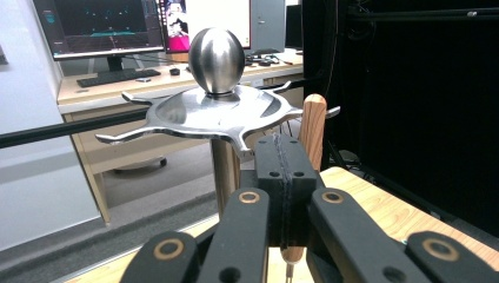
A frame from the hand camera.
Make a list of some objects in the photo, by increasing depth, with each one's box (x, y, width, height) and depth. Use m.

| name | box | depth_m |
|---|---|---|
| wooden handled utensil | [281, 94, 46, 188] | 0.136 |
| wooden desk | [67, 167, 432, 116] | 0.606 |
| wooden desk | [58, 54, 246, 169] | 1.134 |
| black computer monitor | [33, 0, 132, 71] | 1.456 |
| black keyboard | [76, 70, 85, 17] | 1.486 |
| black computer monitor | [159, 0, 92, 53] | 1.598 |
| black computer monitor | [285, 5, 17, 45] | 2.275 |

